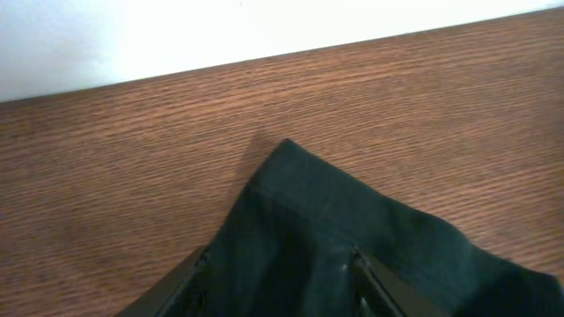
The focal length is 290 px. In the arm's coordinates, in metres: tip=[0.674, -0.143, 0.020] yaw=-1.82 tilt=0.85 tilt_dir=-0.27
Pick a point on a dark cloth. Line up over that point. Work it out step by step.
Dark cloth: at (308, 212)
Going straight down, the gripper lands at: (278, 263)
Gap right in the image ≈ 0.012 m
Gap up in the image ≈ 0.021 m
Image right, in the arm's axes = (cos(yaw), sin(yaw)) = (cos(-1.82), sin(-1.82)) = (-0.247, -0.969)
Image up, in the arm's axes = (-sin(yaw), cos(yaw)) = (0.969, -0.247)
Move = gap right · image right + gap up · image up = 0.012 · (-0.247, -0.969) + 0.021 · (0.969, -0.247) = (0.017, -0.017) m
New position = tip + move = (0.674, -0.143) + (0.017, -0.017) = (0.691, -0.160) m
Length of the move = √(0.017² + (-0.017)²) = 0.024 m
Lined up before the move (within 0.02 m)? 0.024 ≥ 0.02, so no
